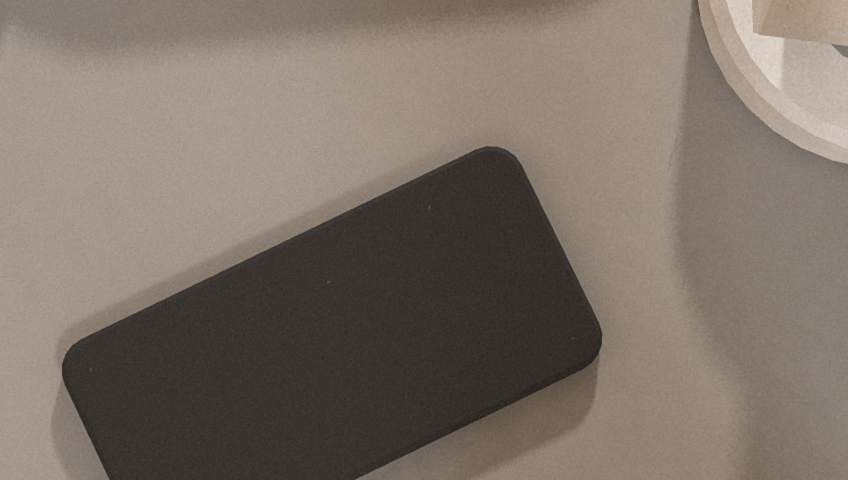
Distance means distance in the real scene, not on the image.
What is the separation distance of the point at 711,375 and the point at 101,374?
0.18 meters

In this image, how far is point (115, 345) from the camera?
802mm

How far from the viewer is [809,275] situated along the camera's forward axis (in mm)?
811

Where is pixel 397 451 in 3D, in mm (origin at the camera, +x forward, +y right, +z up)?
(799, -8, -61)

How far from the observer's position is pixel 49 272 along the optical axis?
812mm

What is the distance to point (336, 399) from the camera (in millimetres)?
800

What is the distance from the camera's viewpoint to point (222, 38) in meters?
0.82

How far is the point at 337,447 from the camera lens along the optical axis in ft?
2.62

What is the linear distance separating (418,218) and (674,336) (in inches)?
3.24

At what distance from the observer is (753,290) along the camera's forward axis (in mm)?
811

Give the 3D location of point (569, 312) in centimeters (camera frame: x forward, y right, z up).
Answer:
(80.2, 4.2, -2.1)

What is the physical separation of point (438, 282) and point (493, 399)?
37 millimetres

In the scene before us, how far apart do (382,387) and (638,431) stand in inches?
2.98

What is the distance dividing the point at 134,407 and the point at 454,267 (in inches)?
3.96

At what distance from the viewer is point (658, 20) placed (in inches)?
32.24

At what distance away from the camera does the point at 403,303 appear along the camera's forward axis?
803mm

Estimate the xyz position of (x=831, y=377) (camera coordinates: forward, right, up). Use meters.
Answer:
(0.808, 0.119, -0.040)

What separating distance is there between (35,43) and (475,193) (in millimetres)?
137
